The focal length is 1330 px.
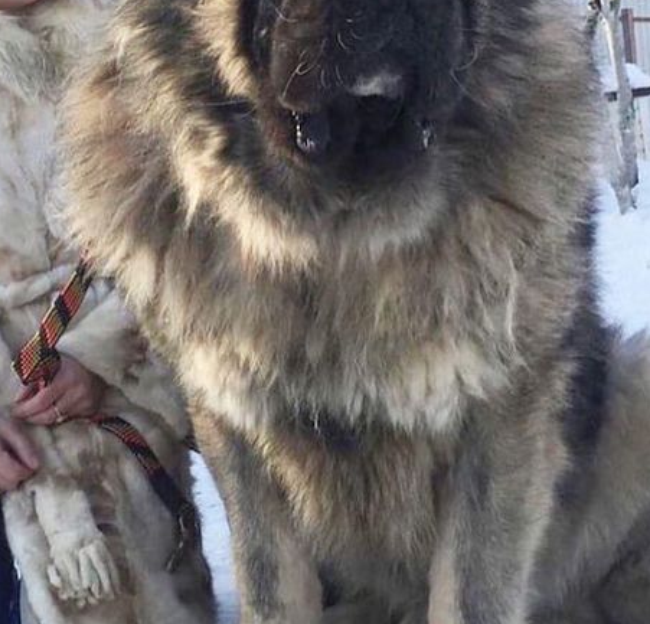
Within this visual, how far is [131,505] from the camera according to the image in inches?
97.1

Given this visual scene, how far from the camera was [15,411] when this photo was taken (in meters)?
2.44

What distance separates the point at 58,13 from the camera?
8.99ft

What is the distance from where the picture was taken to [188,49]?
2.18 meters

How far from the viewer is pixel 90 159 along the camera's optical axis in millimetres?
2355

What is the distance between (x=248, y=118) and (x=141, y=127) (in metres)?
0.25

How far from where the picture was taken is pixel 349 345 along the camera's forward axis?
2117 millimetres

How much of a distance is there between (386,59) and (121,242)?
0.62 m

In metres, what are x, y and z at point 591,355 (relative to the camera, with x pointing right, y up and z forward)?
(0.50, -0.08, 2.51)

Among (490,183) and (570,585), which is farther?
(570,585)

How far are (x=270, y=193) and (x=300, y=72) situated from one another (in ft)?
0.84

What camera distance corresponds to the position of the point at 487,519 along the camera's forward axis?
83.6 inches

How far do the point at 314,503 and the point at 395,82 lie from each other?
73cm

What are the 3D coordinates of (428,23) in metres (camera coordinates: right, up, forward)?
(0.15, 0.42, 1.92)

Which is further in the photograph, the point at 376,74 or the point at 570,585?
the point at 570,585

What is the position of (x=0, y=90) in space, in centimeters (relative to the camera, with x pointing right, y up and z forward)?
(-63, 43, 256)

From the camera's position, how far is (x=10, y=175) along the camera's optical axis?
8.39 ft

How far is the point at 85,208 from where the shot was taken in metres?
2.34

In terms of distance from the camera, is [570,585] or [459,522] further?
[570,585]

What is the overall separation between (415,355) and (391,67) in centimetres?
46

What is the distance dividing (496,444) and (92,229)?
793 millimetres
